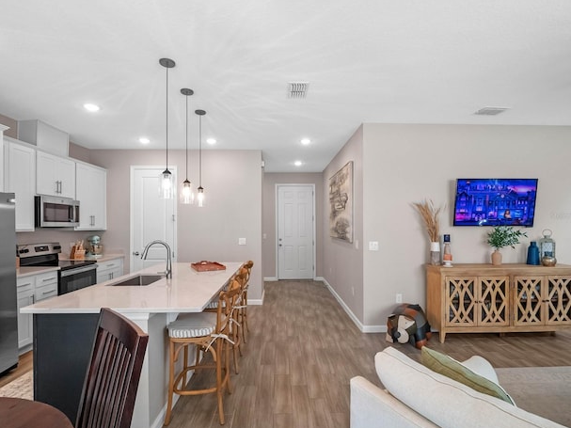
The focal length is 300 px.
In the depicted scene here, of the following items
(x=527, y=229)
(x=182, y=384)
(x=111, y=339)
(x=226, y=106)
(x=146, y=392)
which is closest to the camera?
(x=111, y=339)

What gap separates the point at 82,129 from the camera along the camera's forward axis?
4.04 meters

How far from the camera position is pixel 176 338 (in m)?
2.11

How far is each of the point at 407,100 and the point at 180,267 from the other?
124 inches

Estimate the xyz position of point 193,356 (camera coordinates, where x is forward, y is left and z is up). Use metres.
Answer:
(2.88, 0.89, -1.38)

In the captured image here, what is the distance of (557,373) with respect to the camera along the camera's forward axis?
8.60ft

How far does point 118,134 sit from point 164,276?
241 centimetres

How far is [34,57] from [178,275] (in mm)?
2144

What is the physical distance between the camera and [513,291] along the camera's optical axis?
11.4 ft

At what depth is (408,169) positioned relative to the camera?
387cm

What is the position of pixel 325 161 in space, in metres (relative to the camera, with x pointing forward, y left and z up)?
(6.16, -0.81, 1.08)

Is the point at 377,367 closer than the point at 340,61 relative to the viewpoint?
Yes

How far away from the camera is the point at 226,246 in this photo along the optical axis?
5.11 meters

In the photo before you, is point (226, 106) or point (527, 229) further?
point (527, 229)

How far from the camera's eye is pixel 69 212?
13.6 feet

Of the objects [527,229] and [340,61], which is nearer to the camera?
[340,61]

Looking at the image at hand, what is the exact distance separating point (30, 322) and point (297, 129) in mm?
3793

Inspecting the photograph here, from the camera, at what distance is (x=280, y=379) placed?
8.69ft

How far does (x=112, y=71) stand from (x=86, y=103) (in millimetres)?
954

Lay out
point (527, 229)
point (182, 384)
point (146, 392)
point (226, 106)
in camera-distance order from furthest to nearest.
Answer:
1. point (527, 229)
2. point (226, 106)
3. point (182, 384)
4. point (146, 392)

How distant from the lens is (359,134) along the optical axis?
402cm

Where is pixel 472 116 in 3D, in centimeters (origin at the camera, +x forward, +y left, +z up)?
(362, -225, 117)

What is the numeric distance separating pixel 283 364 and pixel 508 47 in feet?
10.7
